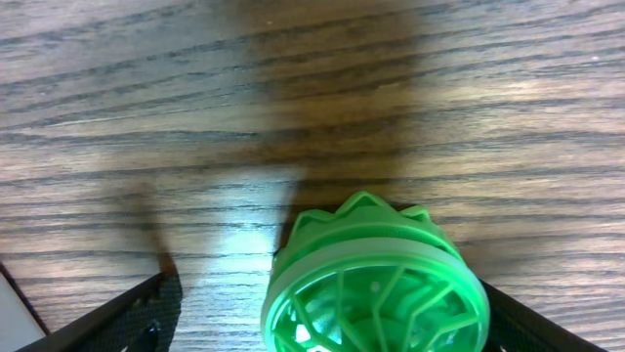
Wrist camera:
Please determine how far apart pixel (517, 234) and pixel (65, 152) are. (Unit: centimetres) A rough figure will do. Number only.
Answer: 12
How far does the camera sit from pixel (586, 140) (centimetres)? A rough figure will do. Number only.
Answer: 8
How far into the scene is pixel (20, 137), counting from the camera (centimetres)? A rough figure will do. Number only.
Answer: 8
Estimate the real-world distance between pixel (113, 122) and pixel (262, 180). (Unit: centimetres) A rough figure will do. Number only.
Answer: 4
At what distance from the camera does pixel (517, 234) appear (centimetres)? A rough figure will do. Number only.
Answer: 9
